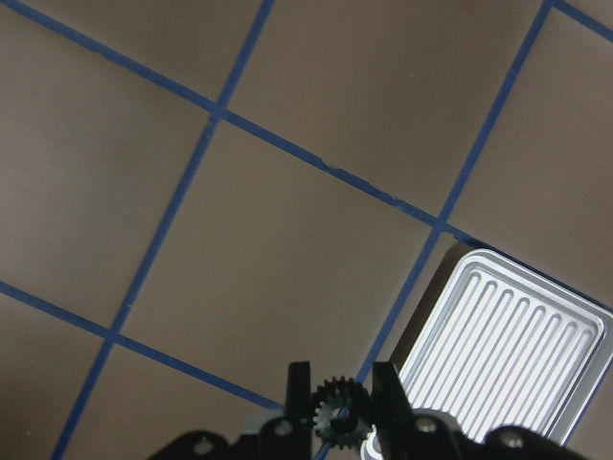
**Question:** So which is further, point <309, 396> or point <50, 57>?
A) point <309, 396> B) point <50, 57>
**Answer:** B

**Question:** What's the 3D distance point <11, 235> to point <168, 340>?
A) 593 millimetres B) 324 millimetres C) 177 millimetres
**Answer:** C

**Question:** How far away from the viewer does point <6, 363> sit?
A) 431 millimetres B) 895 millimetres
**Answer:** A

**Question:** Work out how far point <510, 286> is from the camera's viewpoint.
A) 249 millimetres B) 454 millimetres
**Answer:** B

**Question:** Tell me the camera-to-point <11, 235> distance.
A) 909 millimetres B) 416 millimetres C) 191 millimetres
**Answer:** B

